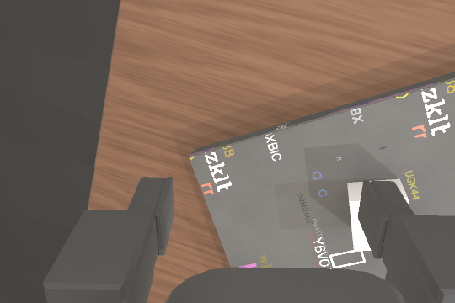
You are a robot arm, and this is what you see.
Q1. how much distance between gripper fingers and the book
In millimeters, please. A rough figure will do. Return JSON.
A1. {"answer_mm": 148}

Q2. The gripper tips — how far from the spot at (421, 153) (millimeters)? A rough figure will do. Return JSON.
A2. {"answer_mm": 163}

Q3. What left/right and up/down correction puts the spot at (409, 66) dead ahead of the jaws (millimeters)? A rough figure will do. Return JSON. Use signs: + is right and up.
A3. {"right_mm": 104, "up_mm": 13}

